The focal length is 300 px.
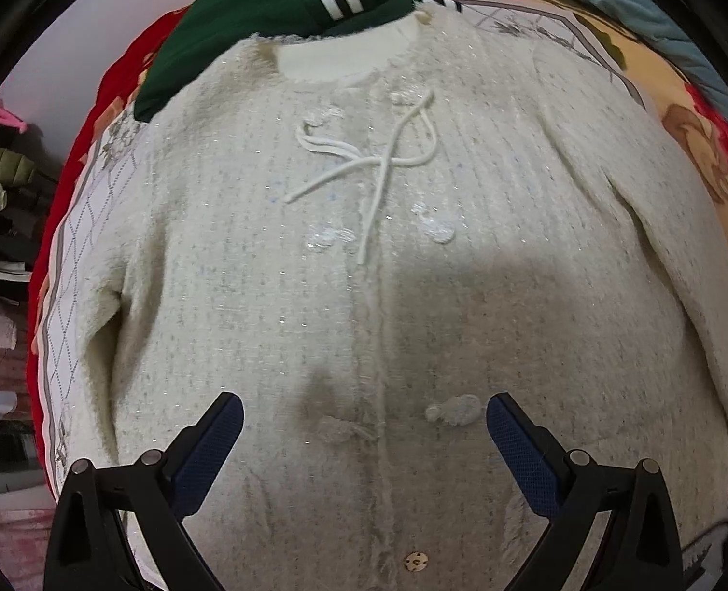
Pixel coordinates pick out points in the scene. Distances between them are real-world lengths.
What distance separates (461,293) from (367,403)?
8.4cm

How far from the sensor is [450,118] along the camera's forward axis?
18.8cm

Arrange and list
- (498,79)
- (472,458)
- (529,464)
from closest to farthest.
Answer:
(529,464)
(472,458)
(498,79)

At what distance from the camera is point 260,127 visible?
0.709 ft

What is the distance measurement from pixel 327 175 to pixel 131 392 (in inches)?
9.88

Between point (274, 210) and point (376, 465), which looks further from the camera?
point (274, 210)

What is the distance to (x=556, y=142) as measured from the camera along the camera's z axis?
0.166 meters

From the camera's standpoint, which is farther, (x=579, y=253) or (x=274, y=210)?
(x=274, y=210)

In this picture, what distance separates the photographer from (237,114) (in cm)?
21.6

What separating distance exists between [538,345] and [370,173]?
15.3cm

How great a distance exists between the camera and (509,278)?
16.1 centimetres

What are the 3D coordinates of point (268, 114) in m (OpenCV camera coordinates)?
(-0.083, -0.160, 0.216)

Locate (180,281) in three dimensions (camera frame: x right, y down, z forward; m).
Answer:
(-0.147, -0.012, 0.205)

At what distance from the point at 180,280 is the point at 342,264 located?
0.448 ft

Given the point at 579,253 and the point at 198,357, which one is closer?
the point at 579,253

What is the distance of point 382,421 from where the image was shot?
6.28 inches

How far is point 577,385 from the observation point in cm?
14.0

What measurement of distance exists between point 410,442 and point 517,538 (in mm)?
107

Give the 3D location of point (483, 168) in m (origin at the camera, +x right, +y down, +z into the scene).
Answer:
(0.081, -0.087, 0.176)

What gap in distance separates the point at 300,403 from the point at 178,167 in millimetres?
234

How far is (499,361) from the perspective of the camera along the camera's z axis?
15.4 centimetres

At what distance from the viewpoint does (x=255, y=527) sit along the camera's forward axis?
6.17 inches

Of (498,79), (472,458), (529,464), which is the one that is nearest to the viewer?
(529,464)
